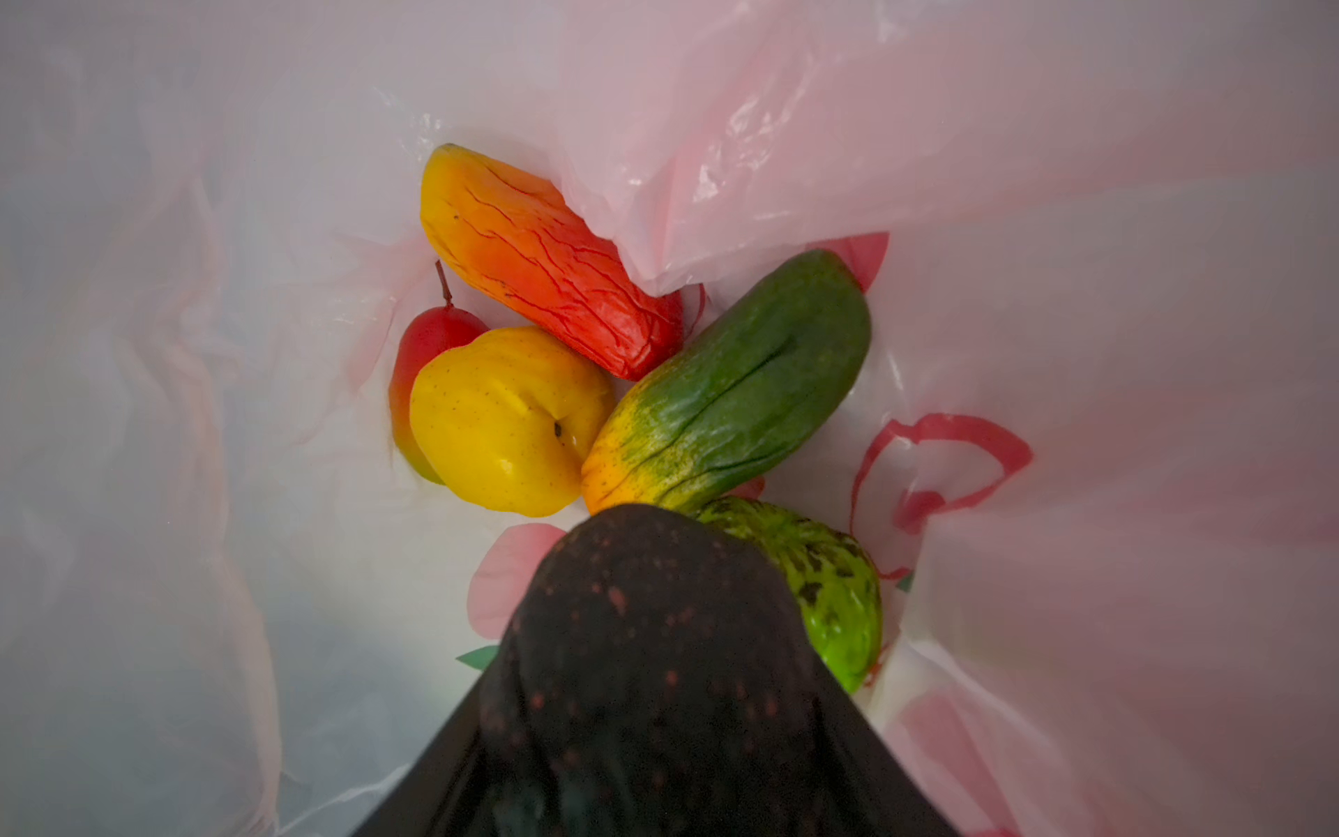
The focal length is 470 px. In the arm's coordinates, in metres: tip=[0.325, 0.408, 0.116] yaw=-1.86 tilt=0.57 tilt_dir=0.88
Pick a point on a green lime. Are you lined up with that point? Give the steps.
Green lime: pixel (826, 594)
Where the gripper would land: (765, 522)
Offset right in the image ≈ 0.021 m
Offset up in the image ≈ -0.015 m
Image right, in the arm's axes = (cos(yaw), sin(yaw)) = (cos(-1.86), sin(-1.86)) = (-0.285, -0.958)
Image up, in the arm's axes = (-sin(yaw), cos(yaw)) = (0.958, -0.285)
Move = offset right × image right + offset up × image up = 0.021 × (-0.285, -0.958) + (-0.015) × (0.958, -0.285) = (-0.020, -0.016) m
Goal = tip + move = (0.325, 0.408) + (-0.020, -0.016) = (0.305, 0.392) m
Distance to move = √((-0.020)² + (-0.016)²) = 0.026 m
Lined up (within 0.02 m)? 0.026 ≥ 0.02, so no
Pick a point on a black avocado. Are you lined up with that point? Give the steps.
Black avocado: pixel (653, 651)
Where the gripper would land: (765, 522)
Offset right in the image ≈ 0.012 m (measured in the arm's xy plane; from this camera angle, the point appears left of the landing spot)
Offset up in the image ≈ 0.024 m (measured in the arm's xy plane; from this camera angle, the point appears below the landing spot)
Image right, in the arm's axes = (cos(yaw), sin(yaw)) = (cos(-1.86), sin(-1.86)) = (-0.285, -0.958)
Image up, in the arm's axes = (-sin(yaw), cos(yaw)) = (0.958, -0.285)
Move = offset right × image right + offset up × image up = 0.012 × (-0.285, -0.958) + 0.024 × (0.958, -0.285) = (0.020, -0.018) m
Goal = tip + move = (0.325, 0.408) + (0.020, -0.018) = (0.345, 0.390) m
Distance to move = √(0.020² + (-0.018)²) = 0.027 m
Lined up (within 0.02 m)? 0.027 ≥ 0.02, so no
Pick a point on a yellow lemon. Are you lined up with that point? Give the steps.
Yellow lemon: pixel (498, 420)
Where the gripper would land: (765, 522)
Offset right in the image ≈ -0.087 m
Offset up in the image ≈ 0.025 m
Image right, in the arm's axes = (cos(yaw), sin(yaw)) = (cos(-1.86), sin(-1.86)) = (-0.285, -0.958)
Image up, in the arm's axes = (-sin(yaw), cos(yaw)) = (0.958, -0.285)
Move = offset right × image right + offset up × image up = -0.087 × (-0.285, -0.958) + 0.025 × (0.958, -0.285) = (0.049, 0.076) m
Goal = tip + move = (0.325, 0.408) + (0.049, 0.076) = (0.374, 0.484) m
Distance to move = √(0.049² + 0.076²) = 0.090 m
Lined up (within 0.02 m)? 0.090 ≥ 0.02, so no
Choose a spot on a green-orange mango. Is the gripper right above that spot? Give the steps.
Green-orange mango: pixel (732, 390)
Where the gripper would land: (765, 522)
Offset right in the image ≈ -0.008 m
Offset up in the image ≈ 0.042 m
Image right, in the arm's axes = (cos(yaw), sin(yaw)) = (cos(-1.86), sin(-1.86)) = (-0.285, -0.958)
Image up, in the arm's axes = (-sin(yaw), cos(yaw)) = (0.958, -0.285)
Move = offset right × image right + offset up × image up = -0.008 × (-0.285, -0.958) + 0.042 × (0.958, -0.285) = (0.043, -0.004) m
Goal = tip + move = (0.325, 0.408) + (0.043, -0.004) = (0.368, 0.404) m
Distance to move = √(0.043² + (-0.004)²) = 0.043 m
Lined up (within 0.02 m)? 0.043 ≥ 0.02, so no
